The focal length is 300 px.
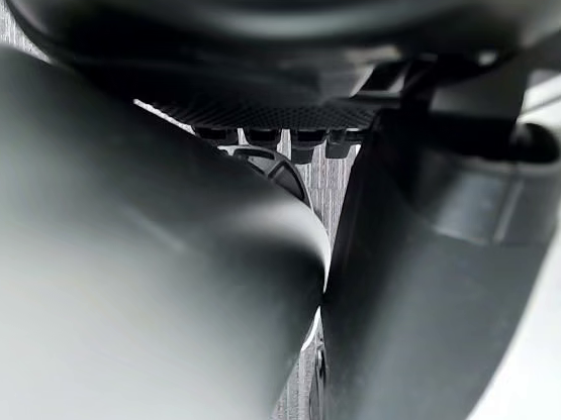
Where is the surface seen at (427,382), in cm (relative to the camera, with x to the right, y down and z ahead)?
(2.6, 3.1, 5.2)

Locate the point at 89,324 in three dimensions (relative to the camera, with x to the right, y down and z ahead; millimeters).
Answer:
(-29, 17, 45)

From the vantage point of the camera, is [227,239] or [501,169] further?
[227,239]

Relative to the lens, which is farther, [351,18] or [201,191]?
[201,191]

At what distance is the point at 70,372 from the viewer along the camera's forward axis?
4.3 centimetres

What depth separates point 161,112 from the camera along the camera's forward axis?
0.233ft

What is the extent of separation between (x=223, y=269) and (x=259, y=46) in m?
0.04

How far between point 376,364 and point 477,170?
3.7 cm

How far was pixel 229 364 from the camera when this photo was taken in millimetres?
56

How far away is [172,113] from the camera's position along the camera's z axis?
0.232 ft

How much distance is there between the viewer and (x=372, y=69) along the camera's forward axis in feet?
0.16

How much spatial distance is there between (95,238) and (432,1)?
0.196 feet

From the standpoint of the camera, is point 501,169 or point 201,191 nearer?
point 501,169

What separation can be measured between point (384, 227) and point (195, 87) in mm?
43

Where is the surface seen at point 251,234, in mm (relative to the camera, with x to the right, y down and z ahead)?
(-6, 6, 67)

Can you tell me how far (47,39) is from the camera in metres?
0.05

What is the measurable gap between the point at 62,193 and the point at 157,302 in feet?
0.08

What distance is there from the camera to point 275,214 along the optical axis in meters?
0.08

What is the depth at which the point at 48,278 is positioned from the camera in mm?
43

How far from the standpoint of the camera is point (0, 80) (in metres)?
0.05
